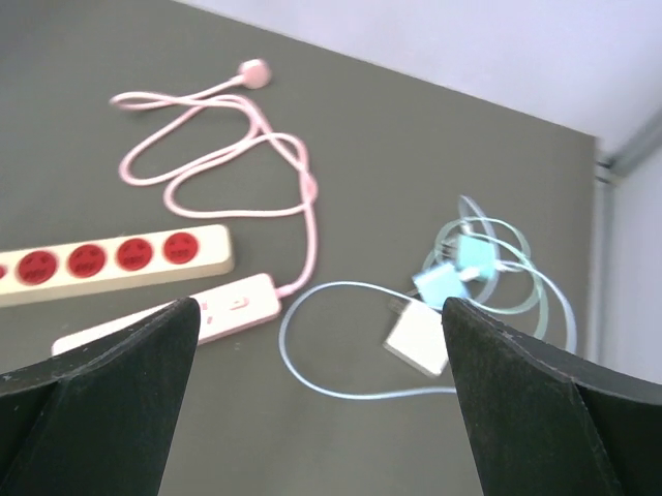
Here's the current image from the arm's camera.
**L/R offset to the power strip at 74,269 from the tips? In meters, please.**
0.245 meters left

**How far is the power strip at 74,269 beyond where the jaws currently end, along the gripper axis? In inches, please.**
approx. 6.2 inches

